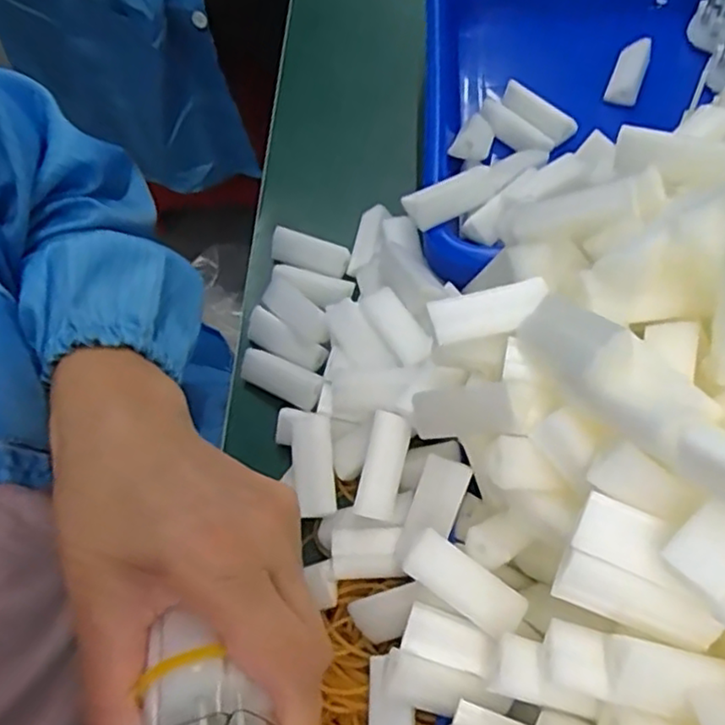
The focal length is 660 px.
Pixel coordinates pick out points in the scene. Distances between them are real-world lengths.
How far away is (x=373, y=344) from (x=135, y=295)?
11.0 centimetres

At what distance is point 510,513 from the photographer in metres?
0.25

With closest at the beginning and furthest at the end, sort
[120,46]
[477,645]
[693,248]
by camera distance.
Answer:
[693,248]
[477,645]
[120,46]

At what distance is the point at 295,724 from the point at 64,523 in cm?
10.3

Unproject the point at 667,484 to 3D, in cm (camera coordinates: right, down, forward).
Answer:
(8.8, 3.5, 19.2)

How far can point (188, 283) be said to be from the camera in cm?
33.9

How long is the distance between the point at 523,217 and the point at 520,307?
0.153 feet

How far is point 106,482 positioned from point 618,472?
6.65 inches

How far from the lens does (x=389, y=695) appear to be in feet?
0.80

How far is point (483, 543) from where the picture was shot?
0.795 feet

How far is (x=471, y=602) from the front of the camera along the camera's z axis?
9.14 inches

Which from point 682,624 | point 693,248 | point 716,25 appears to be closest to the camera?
point 682,624

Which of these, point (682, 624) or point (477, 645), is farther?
point (477, 645)

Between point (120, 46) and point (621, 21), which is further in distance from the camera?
point (120, 46)

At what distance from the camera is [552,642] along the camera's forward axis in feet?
0.67

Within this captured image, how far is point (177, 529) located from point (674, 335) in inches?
6.84

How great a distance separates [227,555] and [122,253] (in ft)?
0.53

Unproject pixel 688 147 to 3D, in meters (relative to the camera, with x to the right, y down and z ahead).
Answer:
(0.126, -0.083, 0.256)

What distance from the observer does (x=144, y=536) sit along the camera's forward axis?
0.704ft

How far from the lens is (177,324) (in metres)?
0.34

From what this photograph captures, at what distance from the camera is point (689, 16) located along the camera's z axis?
433 millimetres

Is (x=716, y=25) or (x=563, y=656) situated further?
(x=716, y=25)

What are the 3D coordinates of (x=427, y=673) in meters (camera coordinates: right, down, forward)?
(0.023, 0.111, 0.238)
